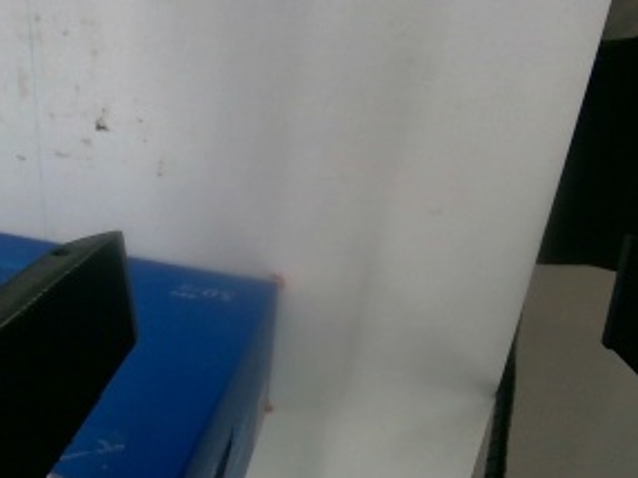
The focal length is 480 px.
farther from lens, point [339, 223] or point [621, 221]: point [621, 221]
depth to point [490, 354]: 29.7 cm
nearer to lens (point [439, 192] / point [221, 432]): point [221, 432]
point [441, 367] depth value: 30.4 cm
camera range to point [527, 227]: 26.8 cm
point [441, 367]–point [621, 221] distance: 20.1 cm
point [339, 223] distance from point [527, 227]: 10.6 cm
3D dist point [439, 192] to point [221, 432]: 16.4 cm
